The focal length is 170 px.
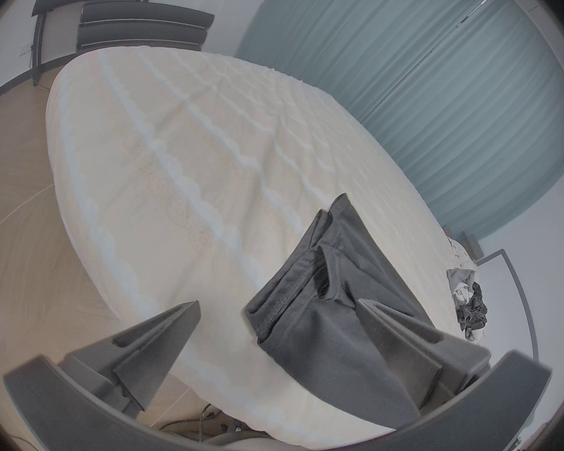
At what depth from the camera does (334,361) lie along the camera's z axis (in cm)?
11.5

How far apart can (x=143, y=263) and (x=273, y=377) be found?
4.60 inches

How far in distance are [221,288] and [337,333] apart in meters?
0.101

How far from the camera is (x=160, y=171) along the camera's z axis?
0.119m

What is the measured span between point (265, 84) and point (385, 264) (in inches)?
20.14

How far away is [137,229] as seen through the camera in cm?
9.2

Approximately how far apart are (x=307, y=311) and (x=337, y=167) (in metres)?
0.285

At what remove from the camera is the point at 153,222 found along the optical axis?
100 millimetres

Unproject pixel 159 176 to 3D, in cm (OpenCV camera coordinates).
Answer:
(-9.9, -3.9, 11.6)

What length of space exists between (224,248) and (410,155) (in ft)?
5.820

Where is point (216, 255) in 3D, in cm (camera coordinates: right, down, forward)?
(-4.7, 2.1, 11.7)

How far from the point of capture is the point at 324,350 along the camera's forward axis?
4.54 inches

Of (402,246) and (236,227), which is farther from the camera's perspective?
(402,246)

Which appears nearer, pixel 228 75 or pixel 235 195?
pixel 235 195

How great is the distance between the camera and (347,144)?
1.567 feet

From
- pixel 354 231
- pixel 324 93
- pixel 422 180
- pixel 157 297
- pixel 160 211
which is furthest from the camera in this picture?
pixel 422 180

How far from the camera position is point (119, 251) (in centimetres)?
8.1

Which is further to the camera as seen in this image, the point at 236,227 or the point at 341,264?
the point at 341,264

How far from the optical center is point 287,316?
0.388 feet

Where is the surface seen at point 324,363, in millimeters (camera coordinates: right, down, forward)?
(34, 109, 111)

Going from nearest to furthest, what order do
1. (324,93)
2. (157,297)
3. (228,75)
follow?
1. (157,297)
2. (228,75)
3. (324,93)

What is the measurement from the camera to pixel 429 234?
62.3 centimetres
